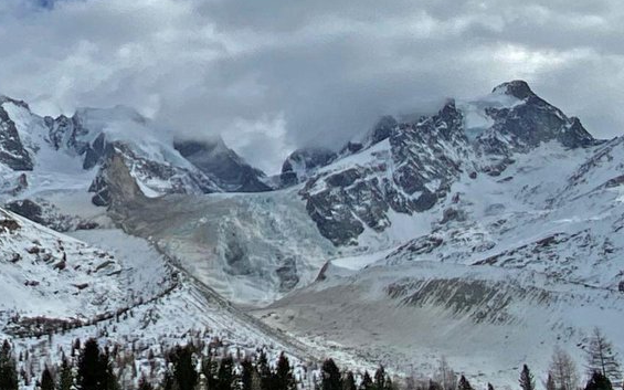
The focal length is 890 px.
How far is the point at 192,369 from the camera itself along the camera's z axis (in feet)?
252

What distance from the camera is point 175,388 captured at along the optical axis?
77.6m

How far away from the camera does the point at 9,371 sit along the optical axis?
68399mm

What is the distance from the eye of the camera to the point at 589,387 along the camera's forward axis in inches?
2897

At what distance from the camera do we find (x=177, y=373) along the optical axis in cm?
7670
